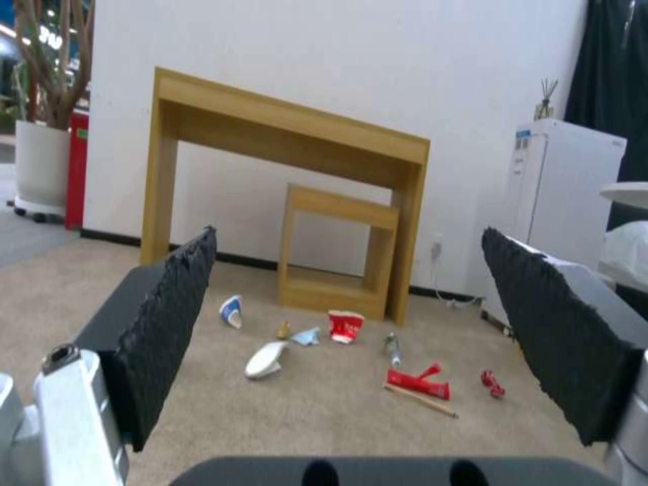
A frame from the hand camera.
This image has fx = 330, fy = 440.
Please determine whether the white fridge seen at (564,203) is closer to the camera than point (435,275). Yes
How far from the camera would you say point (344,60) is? 213 cm
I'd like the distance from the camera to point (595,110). 247 cm
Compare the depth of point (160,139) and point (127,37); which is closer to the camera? Point (160,139)
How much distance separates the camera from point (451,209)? 238 cm
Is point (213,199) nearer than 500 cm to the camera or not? Yes
